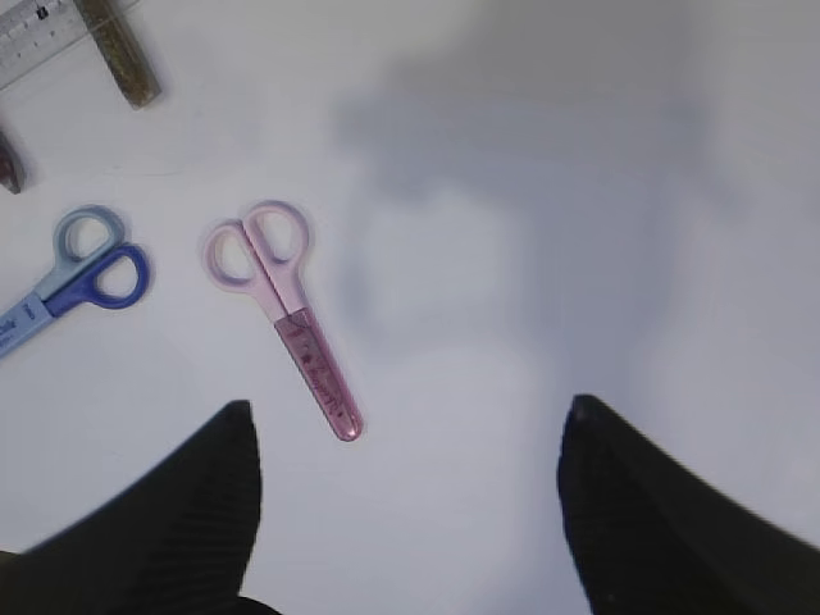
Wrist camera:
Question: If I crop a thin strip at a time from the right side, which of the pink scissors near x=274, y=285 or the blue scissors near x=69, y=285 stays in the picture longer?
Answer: the blue scissors

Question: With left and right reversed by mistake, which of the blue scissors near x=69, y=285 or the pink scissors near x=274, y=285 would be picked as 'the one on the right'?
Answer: the blue scissors

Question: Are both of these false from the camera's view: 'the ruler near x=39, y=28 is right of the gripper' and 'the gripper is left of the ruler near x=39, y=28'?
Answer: yes

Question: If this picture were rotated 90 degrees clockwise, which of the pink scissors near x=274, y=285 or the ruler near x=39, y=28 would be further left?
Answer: the pink scissors

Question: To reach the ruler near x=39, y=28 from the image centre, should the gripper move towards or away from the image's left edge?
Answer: towards

